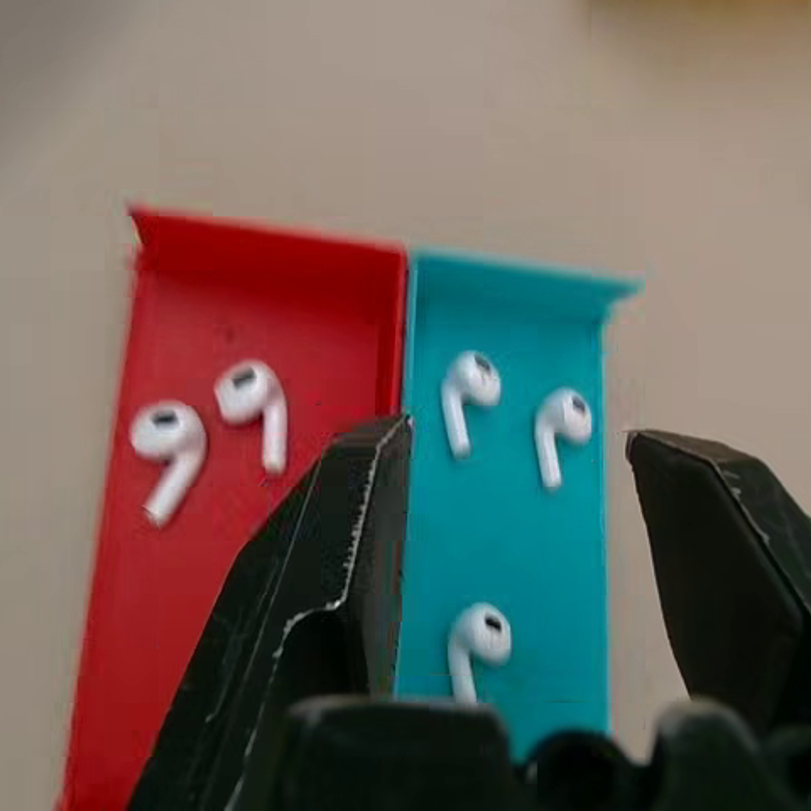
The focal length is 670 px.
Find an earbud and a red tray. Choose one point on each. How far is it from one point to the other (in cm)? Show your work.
Earbud: pixel (166, 429), depth ≈ 18.1 cm
Red tray: pixel (308, 304), depth ≈ 19.8 cm
Offset across the image ≈ 5.1 cm
Depth offset = 19.8 - 18.1 = 1.7 cm
Distance = √(offset across the image² + depth offset²) = √(5.1² + 1.7²) = 5.4 cm
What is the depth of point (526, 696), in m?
0.191
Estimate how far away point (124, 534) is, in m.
0.177
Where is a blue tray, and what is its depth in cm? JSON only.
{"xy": [489, 497], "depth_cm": 20.1}
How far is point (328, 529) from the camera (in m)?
0.068
